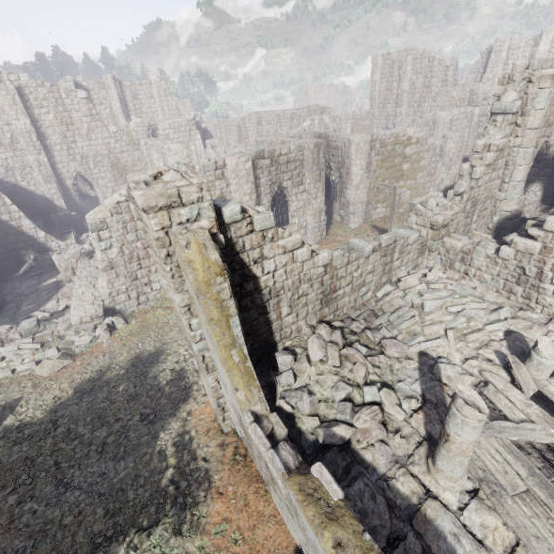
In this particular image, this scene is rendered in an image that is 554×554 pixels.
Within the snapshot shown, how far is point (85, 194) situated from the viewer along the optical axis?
37543 millimetres

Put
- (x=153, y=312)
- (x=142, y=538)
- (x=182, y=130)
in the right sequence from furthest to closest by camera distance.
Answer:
(x=182, y=130) > (x=153, y=312) > (x=142, y=538)

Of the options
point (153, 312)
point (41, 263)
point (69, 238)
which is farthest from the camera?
point (69, 238)

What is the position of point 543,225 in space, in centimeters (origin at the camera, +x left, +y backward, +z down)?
(-780, -871, -149)

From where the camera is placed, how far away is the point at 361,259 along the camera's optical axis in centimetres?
1000

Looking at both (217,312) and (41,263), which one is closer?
(217,312)

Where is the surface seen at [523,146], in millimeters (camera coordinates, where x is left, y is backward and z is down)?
(-9911, -12053, -5244)

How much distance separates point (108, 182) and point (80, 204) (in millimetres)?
3367

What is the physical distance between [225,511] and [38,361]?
1069 cm

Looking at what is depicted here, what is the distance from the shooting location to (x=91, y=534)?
717 cm

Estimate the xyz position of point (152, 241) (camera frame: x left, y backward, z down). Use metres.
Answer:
(2.61, -6.37, -0.73)

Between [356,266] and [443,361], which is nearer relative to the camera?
[443,361]

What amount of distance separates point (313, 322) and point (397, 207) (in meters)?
7.12

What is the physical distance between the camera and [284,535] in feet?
21.8

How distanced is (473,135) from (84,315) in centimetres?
3827

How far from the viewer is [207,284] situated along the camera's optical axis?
18.9ft

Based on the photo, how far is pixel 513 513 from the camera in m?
5.20

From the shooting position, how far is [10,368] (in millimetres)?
12822

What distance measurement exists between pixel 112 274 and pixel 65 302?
170 inches

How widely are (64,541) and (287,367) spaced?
6751mm

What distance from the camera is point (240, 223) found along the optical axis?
7.02 m

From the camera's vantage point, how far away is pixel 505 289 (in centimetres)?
1025

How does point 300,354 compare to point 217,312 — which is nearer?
point 217,312
